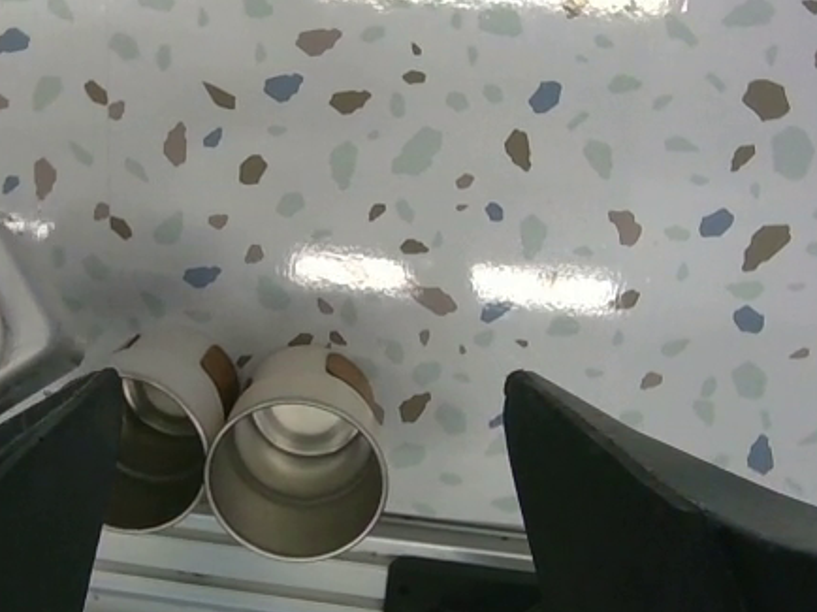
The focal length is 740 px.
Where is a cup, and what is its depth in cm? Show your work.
Position in the image: (296, 467)
Edges: (256, 551), (357, 370)
Size in the image = √((357 - 256)² + (551 - 370)²) = 207 px
Real size ≈ 9.5 cm
Distance from the camera = focal length · real size / size in the image = 740 · 9.5 / 207 = 34.0 cm
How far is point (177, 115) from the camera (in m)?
0.359
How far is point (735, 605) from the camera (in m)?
0.067
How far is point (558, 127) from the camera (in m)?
0.341
